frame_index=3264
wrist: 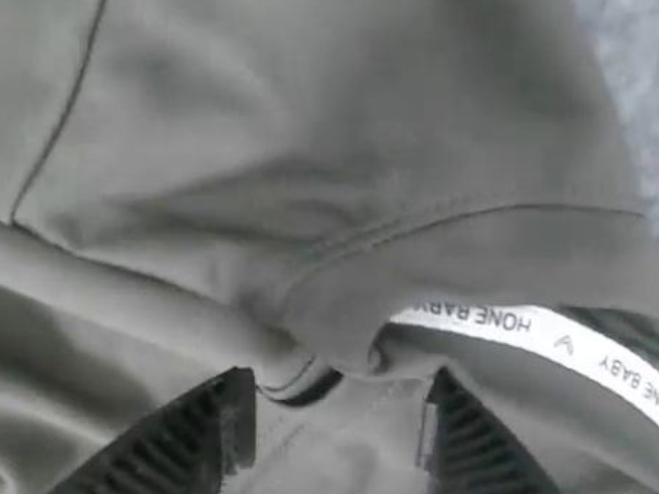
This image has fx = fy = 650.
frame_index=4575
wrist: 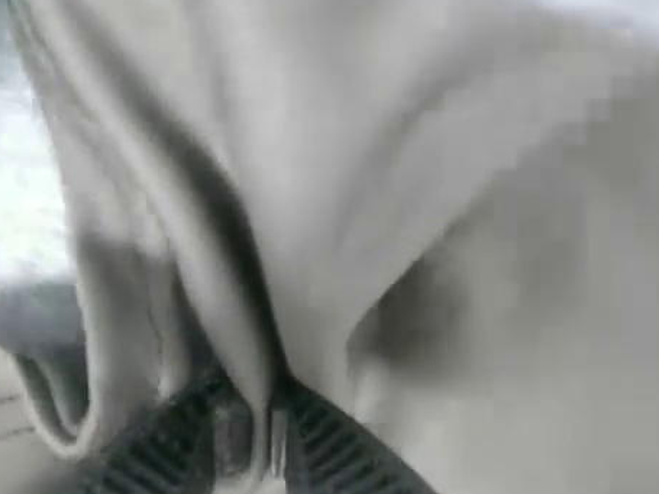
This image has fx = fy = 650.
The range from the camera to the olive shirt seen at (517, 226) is 5.0 inches.
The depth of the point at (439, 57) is 4.5 inches.
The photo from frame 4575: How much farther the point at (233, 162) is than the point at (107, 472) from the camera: 0.9 inches.
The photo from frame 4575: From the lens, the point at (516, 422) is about 5.6 inches away.
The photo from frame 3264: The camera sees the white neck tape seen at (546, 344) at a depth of 5.4 inches.
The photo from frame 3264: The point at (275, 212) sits 5.1 inches from the camera.
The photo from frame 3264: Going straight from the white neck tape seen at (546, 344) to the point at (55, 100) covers 4.3 inches.
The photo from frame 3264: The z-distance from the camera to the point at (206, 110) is 4.9 inches.
